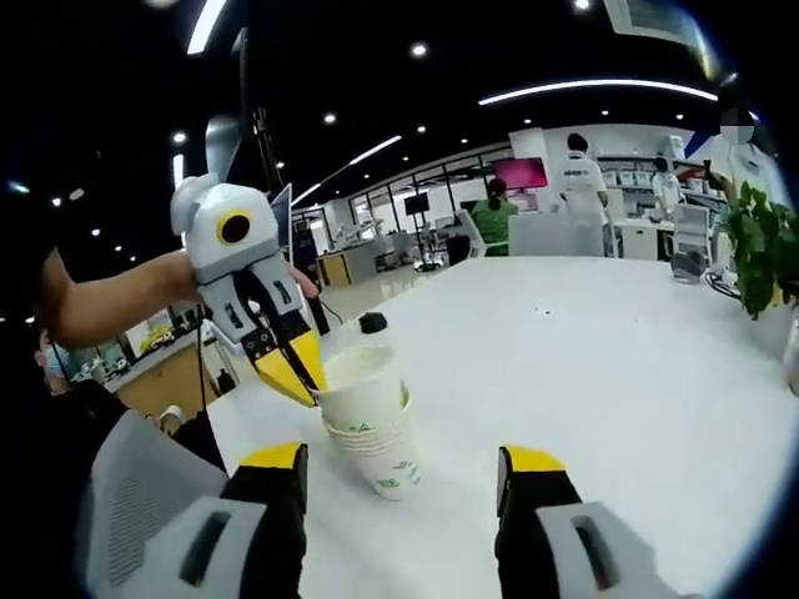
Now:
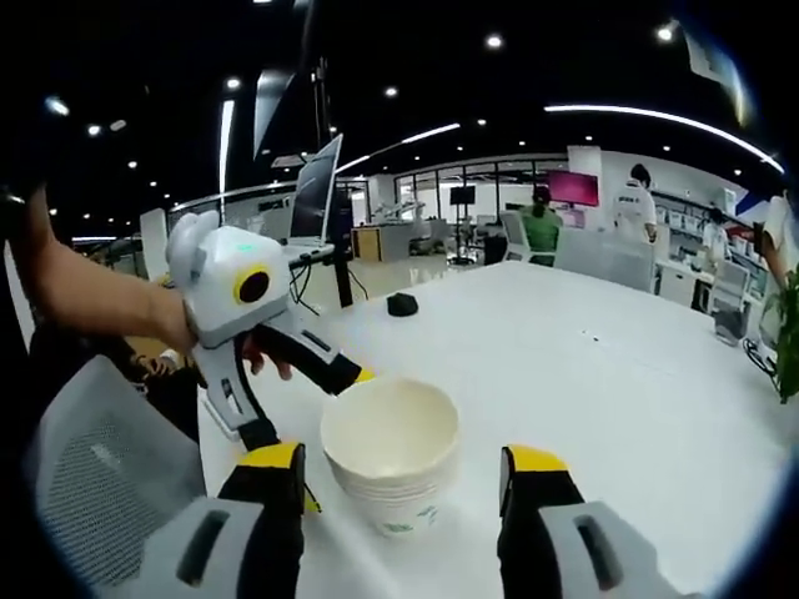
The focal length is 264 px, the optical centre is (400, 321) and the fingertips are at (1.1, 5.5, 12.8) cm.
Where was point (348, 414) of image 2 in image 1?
[339, 392]
